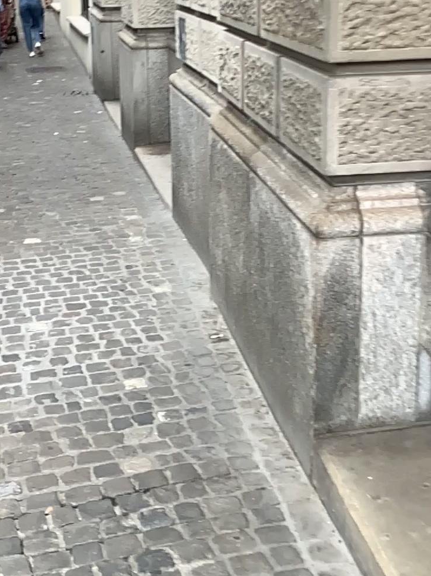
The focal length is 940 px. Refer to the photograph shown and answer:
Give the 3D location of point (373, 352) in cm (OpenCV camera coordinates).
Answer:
(45, 18, 273)

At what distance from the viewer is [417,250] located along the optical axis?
2.65 metres

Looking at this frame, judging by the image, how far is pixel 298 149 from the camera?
2913 mm

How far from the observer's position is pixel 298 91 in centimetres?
285

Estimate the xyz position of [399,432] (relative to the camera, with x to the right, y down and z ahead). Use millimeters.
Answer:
(538, 417, 2806)

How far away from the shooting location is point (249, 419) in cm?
330

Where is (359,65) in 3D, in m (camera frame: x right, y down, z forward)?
(0.40, -0.61, 2.54)

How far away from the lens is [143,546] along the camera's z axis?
101 inches

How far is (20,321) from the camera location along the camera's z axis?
417 cm

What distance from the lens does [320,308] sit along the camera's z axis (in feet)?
9.20

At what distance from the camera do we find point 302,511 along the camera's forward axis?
106 inches

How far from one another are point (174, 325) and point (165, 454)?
3.53ft

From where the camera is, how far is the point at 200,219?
451cm
